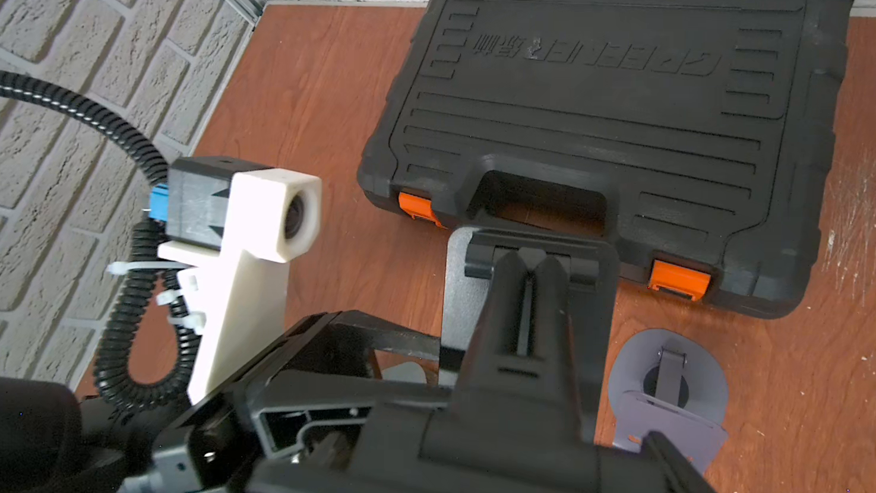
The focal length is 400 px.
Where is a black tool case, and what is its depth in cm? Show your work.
Location: (618, 83)
Endpoints: (417, 30), (833, 141)
Apparent size = √((833 − 417)² + (141 − 30)²) = 431 px
Actual size ≈ 35.0 cm
Depth = focal length × actual size / apparent size = 400 × 35.0 / 431 = 32.5 cm
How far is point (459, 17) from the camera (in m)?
0.39
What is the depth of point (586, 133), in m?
0.31
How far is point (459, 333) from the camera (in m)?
0.14
